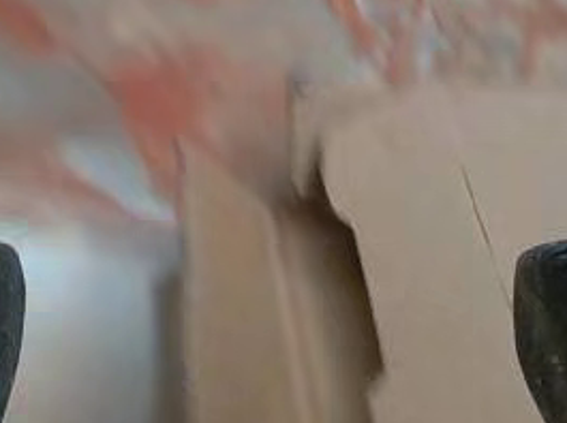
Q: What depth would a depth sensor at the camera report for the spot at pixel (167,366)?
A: 15.5 cm.
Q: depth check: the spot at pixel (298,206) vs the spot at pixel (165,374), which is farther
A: The spot at pixel (298,206).
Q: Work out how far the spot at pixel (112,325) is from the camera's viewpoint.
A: 15.8 cm.
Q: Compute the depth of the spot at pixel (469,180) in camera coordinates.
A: 18.9 cm.
